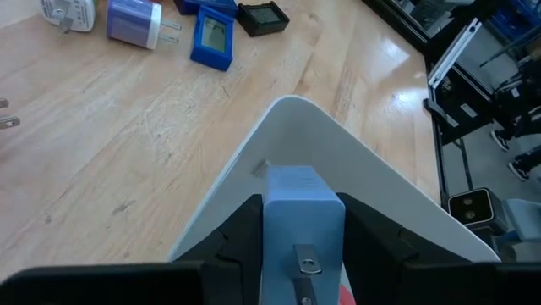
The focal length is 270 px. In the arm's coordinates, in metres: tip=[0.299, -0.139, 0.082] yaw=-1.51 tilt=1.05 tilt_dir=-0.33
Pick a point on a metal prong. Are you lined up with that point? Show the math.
Metal prong: at (306, 263)
Where the gripper would land if lowered vertically: (298, 203)
Error right in the picture ~ -0.006 m, ignoring height (the point only appears right of the landing spot because of the viewpoint)
Error up in the picture ~ -0.026 m
Picture right, in the arm's axes = (cos(yaw), sin(yaw)) = (cos(-1.51), sin(-1.51)) = (0.061, -0.998)
Picture up, in the arm's axes = (-sin(yaw), cos(yaw)) = (0.998, 0.061)
Move = error right * picture right + error up * picture up = -0.006 * (0.061, -0.998) + (-0.026) * (0.998, 0.061) = (-0.026, 0.004) m
Target = tip + move = (0.299, -0.139) + (-0.026, 0.004) = (0.273, -0.135) m
Distance to move = sqrt((-0.026)**2 + 0.004**2) = 0.026 m
Lined up (within 0.02 m)? 0.026 >= 0.02, so no
